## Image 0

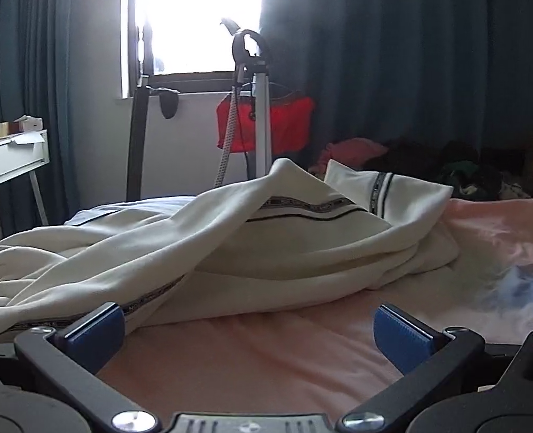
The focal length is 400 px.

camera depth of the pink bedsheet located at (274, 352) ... 38 cm.
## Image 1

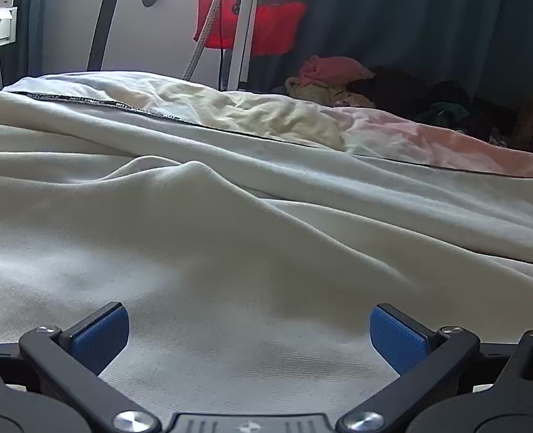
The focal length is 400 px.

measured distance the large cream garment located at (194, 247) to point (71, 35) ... 171 cm.
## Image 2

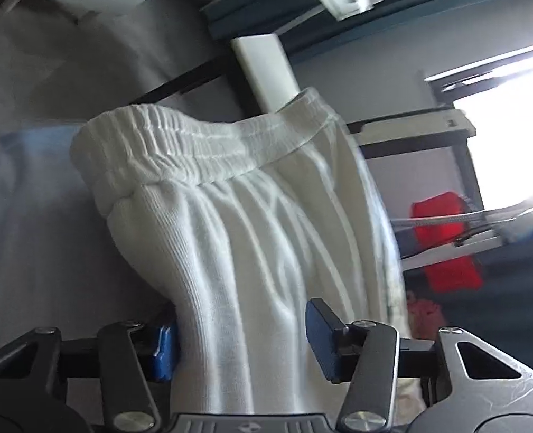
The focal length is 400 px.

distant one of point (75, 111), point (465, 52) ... Point (465, 52).
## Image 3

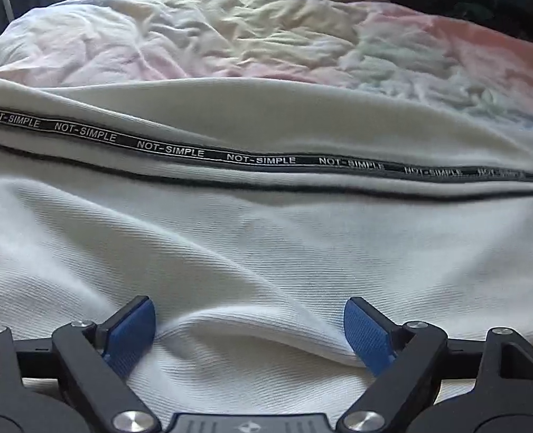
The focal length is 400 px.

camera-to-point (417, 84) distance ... 41 cm.
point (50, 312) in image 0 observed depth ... 32 cm.
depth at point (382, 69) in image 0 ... 155 cm.
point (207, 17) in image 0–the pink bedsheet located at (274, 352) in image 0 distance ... 161 cm.
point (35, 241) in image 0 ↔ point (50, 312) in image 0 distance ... 24 cm.
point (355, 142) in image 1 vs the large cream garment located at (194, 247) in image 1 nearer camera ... The large cream garment located at (194, 247) in image 1.
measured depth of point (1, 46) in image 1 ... 135 cm.
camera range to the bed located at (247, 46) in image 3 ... 43 cm.
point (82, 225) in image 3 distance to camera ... 16 cm.
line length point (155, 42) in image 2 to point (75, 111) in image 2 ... 57 cm.
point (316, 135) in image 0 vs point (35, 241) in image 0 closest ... Point (35, 241) in image 0.
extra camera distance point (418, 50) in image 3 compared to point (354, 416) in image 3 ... 41 cm.
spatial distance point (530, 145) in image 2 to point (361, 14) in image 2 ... 97 cm.
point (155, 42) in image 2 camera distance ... 138 cm.
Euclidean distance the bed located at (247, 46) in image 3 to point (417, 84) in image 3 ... 20 cm.
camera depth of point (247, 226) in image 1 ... 26 cm.
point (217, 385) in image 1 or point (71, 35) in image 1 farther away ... Point (71, 35) in image 1.
